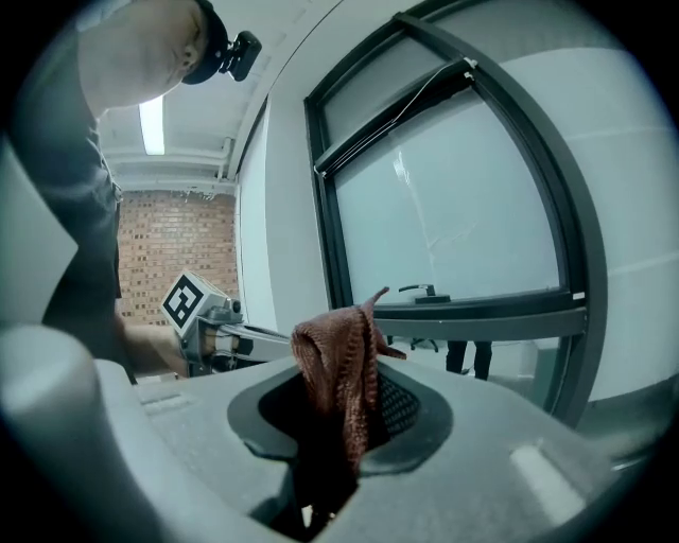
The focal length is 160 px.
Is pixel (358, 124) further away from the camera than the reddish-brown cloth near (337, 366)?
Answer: yes
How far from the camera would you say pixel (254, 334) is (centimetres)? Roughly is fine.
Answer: 18 centimetres
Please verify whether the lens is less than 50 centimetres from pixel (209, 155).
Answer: no
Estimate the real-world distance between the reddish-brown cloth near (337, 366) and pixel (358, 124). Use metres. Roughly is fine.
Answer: 0.89 metres
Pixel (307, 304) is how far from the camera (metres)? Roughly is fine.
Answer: 0.75 metres
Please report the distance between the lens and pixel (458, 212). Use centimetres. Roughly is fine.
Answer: 43 centimetres
